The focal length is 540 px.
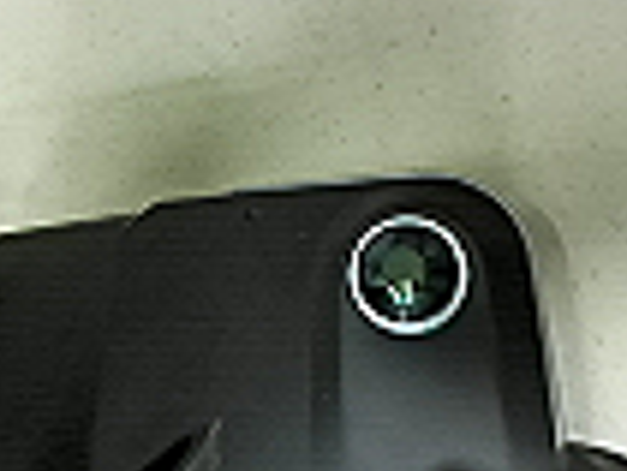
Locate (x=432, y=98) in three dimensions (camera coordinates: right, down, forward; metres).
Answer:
(0.124, -0.143, 0.559)

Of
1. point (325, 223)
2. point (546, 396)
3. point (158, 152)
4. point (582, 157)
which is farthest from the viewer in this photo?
point (158, 152)

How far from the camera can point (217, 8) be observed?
0.674 meters

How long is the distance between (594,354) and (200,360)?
351mm

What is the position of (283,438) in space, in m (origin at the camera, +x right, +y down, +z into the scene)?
(-0.014, 0.093, 0.248)

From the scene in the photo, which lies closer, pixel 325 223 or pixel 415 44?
pixel 325 223

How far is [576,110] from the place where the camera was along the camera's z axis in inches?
19.97

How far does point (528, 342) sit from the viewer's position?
226 mm

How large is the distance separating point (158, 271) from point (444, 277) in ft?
0.507

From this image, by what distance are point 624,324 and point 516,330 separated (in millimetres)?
292

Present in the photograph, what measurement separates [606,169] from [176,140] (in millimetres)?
470

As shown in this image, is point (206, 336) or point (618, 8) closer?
point (206, 336)

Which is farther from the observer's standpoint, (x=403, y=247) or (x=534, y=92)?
(x=534, y=92)

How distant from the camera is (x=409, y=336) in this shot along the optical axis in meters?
0.240

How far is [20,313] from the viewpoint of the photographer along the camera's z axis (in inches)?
15.16

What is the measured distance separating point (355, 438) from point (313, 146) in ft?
1.334

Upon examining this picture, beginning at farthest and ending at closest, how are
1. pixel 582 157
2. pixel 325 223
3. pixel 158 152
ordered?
pixel 158 152 > pixel 582 157 > pixel 325 223

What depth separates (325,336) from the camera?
0.253 m

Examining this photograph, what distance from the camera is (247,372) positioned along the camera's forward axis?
0.262 meters

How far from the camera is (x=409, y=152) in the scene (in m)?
0.558

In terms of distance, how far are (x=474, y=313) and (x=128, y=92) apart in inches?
23.78

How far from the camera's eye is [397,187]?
10.06 inches

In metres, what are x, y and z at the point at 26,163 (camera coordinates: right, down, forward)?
(-0.400, -0.100, 0.742)
